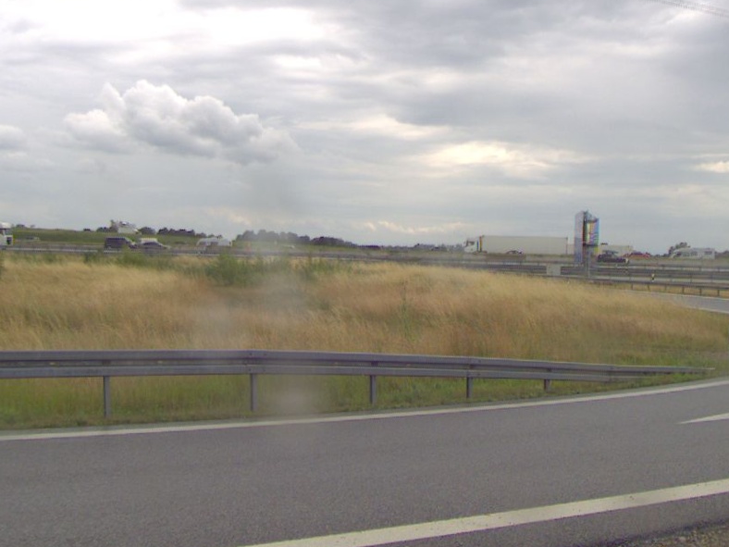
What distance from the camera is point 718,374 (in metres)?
17.8

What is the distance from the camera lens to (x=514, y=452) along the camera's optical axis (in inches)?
325

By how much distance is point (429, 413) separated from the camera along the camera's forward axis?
11.5 m

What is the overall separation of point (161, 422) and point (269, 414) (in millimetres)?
1386

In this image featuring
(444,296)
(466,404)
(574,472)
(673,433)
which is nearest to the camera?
(574,472)

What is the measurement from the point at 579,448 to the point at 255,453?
2.98m

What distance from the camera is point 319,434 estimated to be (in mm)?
9188

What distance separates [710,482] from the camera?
7.09 m

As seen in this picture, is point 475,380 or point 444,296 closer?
point 475,380

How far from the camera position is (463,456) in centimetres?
783

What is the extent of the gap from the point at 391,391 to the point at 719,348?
46.5 ft

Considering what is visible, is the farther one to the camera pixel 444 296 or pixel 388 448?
pixel 444 296

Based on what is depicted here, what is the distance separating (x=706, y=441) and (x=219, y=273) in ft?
157

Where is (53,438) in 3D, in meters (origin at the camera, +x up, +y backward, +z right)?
(-1.58, -8.89, -3.10)

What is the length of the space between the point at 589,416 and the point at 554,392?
3.05 metres

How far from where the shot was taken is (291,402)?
1222cm

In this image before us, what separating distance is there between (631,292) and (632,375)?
20.0 m

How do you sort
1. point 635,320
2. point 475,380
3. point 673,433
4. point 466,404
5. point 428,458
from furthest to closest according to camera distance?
point 635,320 → point 475,380 → point 466,404 → point 673,433 → point 428,458

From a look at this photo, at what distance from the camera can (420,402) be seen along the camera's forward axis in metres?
12.9

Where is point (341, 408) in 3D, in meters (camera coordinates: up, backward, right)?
(-1.66, -11.55, -0.29)

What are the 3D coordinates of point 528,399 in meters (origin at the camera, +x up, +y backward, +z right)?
(-1.73, -13.12, 2.34)

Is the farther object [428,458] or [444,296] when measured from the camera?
[444,296]

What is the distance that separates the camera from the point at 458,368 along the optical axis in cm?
1423
